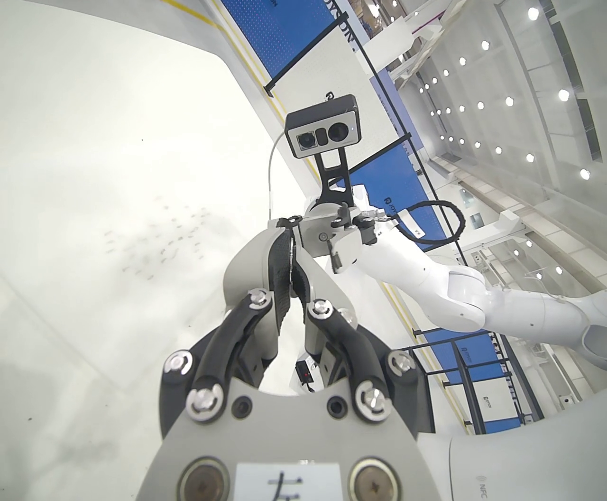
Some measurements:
What's the camera's distance to point (131, 324)? Tell me briefly.
About 0.7 feet from the camera.

Which is nearer to the camera, would you say: point (63, 151) or point (421, 97)? Tell me briefly.
Point (63, 151), I think.

Estimate how far from the lens point (441, 24) is. Tell me briefly.
Roughly 12.6 feet from the viewpoint.

